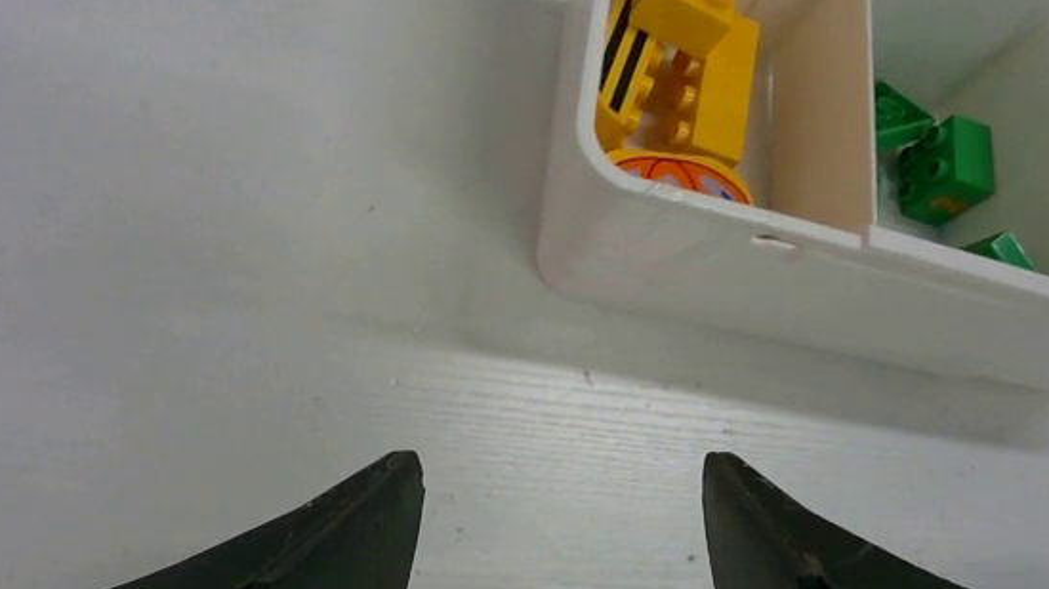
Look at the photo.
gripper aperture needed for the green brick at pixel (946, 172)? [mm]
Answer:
36
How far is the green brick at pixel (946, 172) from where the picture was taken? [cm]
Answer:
29.5
